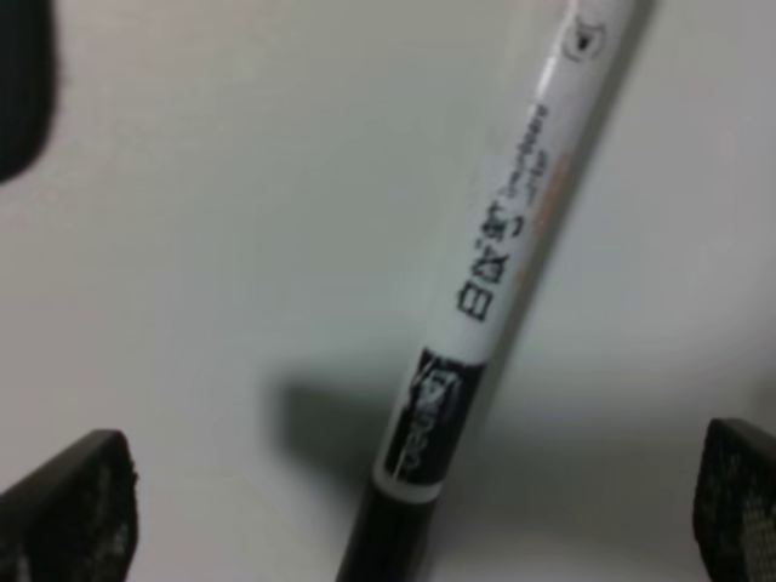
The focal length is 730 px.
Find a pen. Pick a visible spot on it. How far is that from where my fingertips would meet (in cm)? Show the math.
Where the fingertips would meet: pixel (413, 483), depth ≈ 12.0 cm
Pen: pixel (524, 172), depth ≈ 12.3 cm
Forward = object depth − fingertip depth = 12.3 − 12.0 = 0.3 cm
Right of the fingertips ≈ 1.9 cm
Down from the fingertips ≈ -5.1 cm
Straight-line distance = √(forward² + right² + down²) = √(0.3² + 1.9² + (-5.1)²) = 5.5 cm
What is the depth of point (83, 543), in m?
0.102
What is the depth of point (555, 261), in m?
0.142
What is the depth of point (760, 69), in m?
0.127
